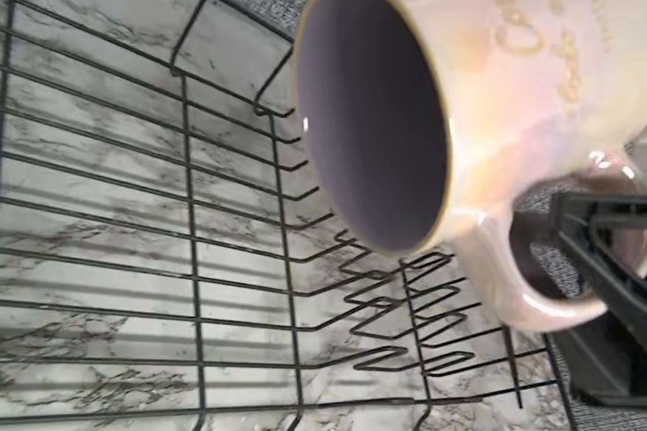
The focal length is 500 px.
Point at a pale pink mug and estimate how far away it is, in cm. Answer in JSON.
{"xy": [485, 61], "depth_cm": 12.9}
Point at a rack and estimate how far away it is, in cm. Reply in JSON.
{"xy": [86, 265], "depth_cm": 28.2}
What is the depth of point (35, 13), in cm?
31.3
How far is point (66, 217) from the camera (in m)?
0.282
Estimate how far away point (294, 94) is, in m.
0.166
